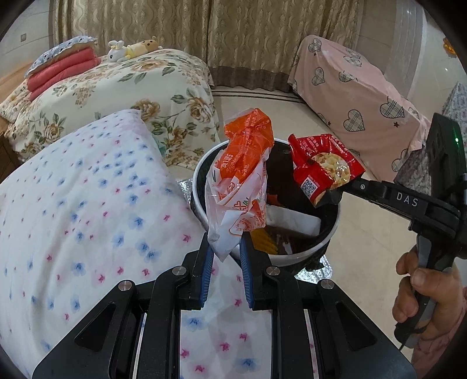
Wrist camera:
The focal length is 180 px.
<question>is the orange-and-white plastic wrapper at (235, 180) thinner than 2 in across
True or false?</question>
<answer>True.</answer>
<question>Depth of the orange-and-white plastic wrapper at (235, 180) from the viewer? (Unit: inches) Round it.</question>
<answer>4</answer>
